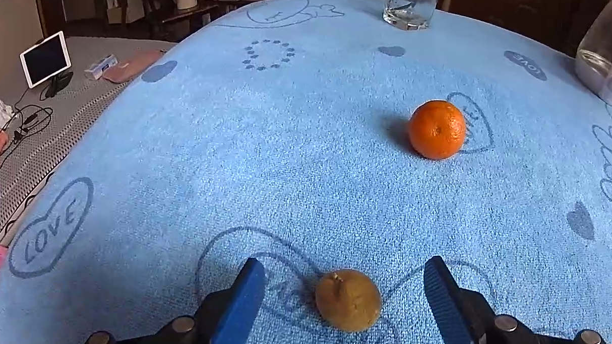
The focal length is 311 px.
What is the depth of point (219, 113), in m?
0.207
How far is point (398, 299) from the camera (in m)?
0.138
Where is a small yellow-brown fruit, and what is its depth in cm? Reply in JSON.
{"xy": [348, 299], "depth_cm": 11.4}
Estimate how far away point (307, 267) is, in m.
0.144
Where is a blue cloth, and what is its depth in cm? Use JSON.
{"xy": [298, 162], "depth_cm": 18.8}
